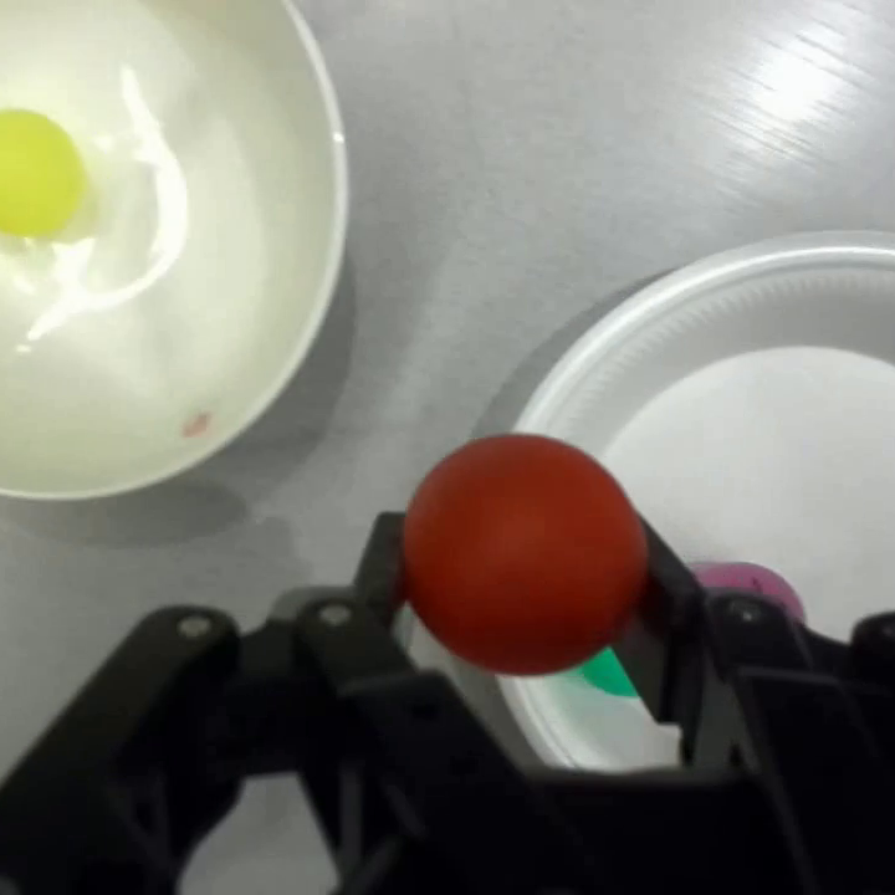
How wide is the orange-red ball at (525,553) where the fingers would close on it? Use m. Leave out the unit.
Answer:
0.04
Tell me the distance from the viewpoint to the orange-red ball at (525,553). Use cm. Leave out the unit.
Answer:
14
